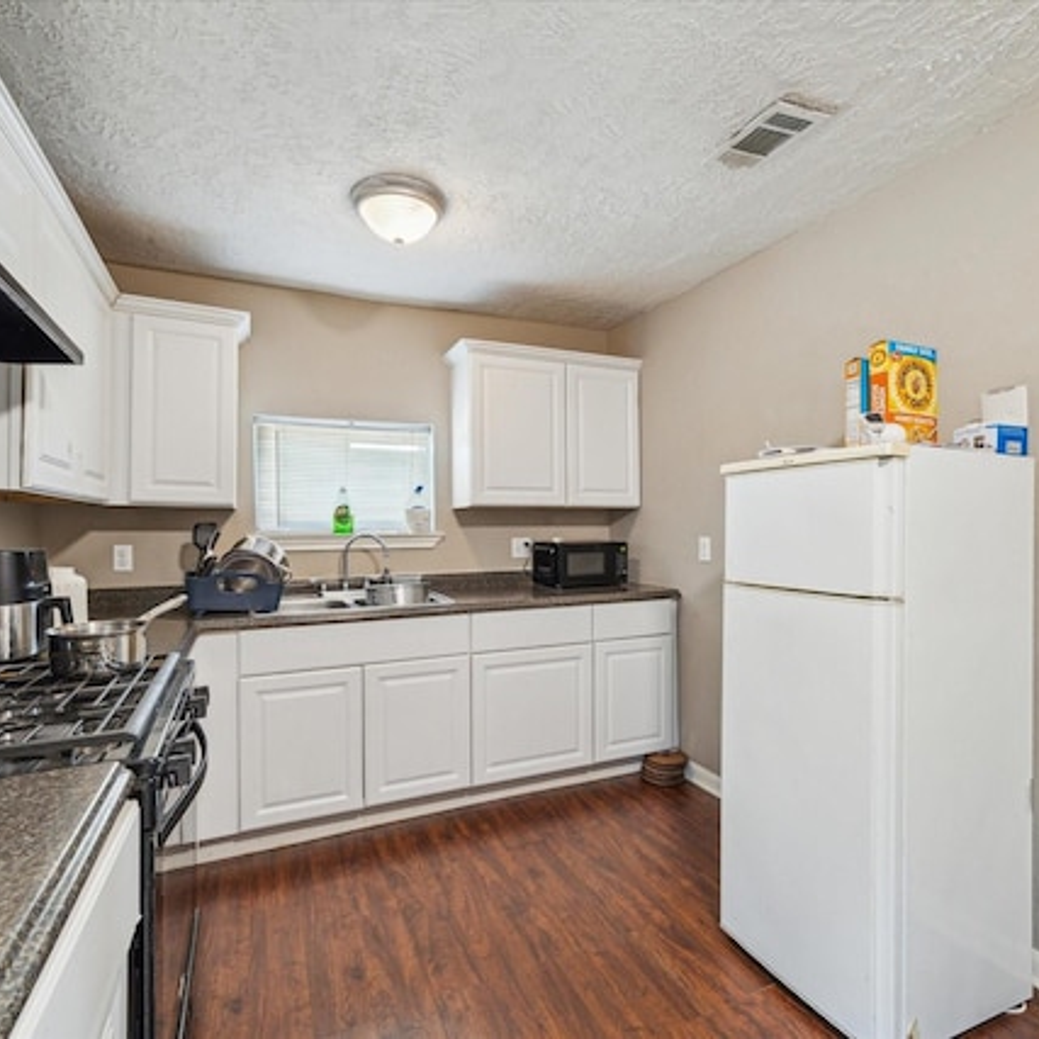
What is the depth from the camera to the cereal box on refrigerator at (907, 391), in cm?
169.0
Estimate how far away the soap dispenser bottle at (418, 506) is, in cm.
328.3
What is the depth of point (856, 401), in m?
1.720
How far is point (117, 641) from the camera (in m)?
1.400
